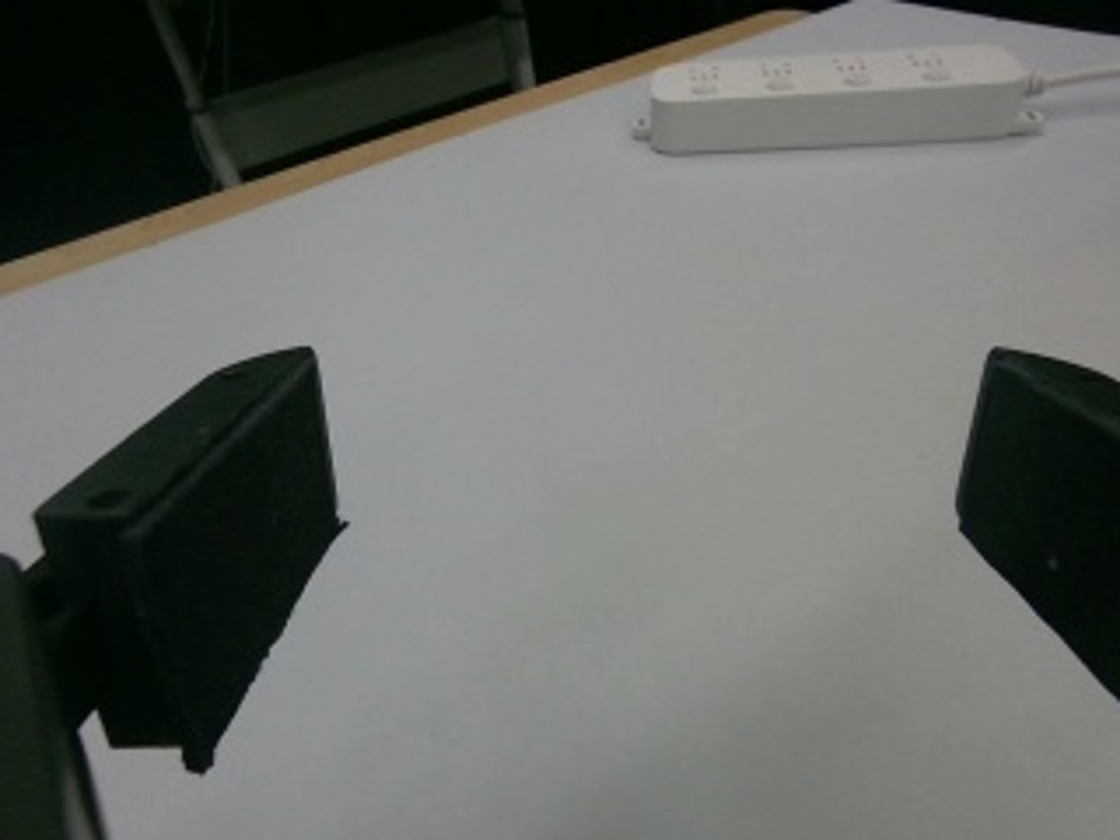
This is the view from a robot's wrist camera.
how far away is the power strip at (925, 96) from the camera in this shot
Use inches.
I'd say 16.0 in.

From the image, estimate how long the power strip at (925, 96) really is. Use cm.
Around 20.1 cm long.

